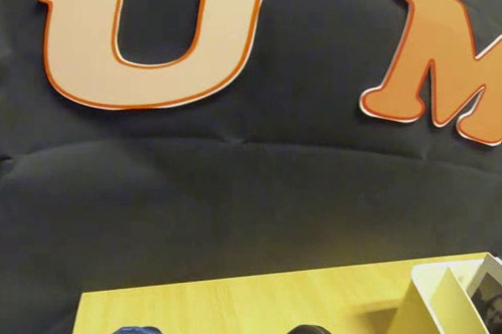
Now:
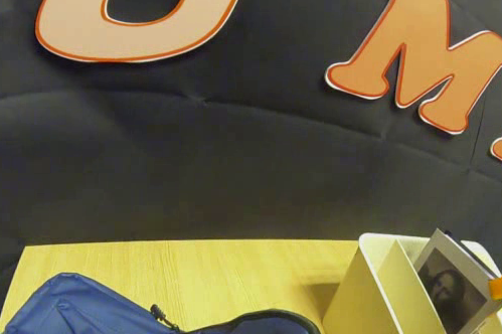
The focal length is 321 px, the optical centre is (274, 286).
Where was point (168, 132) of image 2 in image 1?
[211, 175]
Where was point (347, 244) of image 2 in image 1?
[400, 269]
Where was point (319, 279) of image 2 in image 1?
[374, 306]
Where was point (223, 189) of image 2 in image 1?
[273, 225]
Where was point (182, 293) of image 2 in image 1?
[241, 331]
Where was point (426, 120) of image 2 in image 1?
[464, 135]
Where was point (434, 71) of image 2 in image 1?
[466, 84]
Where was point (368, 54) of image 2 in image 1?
[399, 75]
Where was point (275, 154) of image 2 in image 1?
[320, 187]
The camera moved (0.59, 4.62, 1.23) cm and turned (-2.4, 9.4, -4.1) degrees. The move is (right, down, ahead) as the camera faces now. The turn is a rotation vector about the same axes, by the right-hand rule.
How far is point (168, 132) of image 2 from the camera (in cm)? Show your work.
Same point in image 1: (211, 175)
Lens distortion: too large to triangulate
Depth by eye ≈ 42.9 cm
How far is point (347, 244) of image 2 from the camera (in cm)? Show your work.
Same point in image 1: (400, 269)
Lens distortion: too large to triangulate
Depth by eye ≈ 79.4 cm
